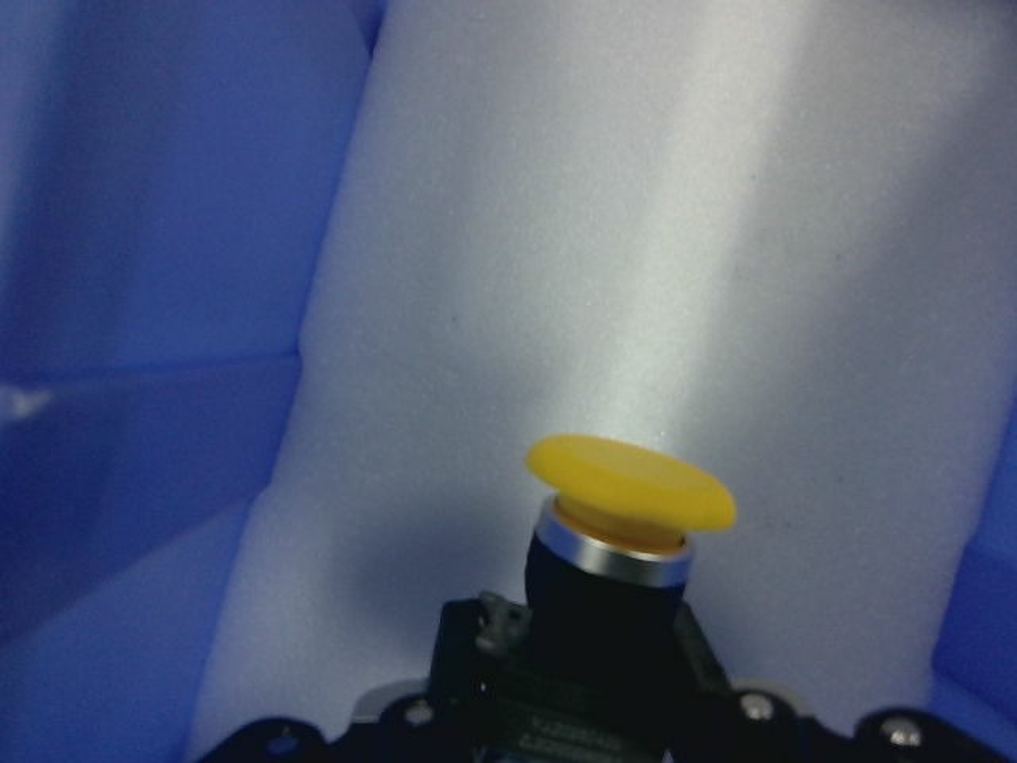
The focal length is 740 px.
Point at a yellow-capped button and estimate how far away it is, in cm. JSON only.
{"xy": [630, 496], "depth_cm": 14.4}
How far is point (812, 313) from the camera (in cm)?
19.2
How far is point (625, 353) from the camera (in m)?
0.191
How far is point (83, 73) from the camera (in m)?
0.081
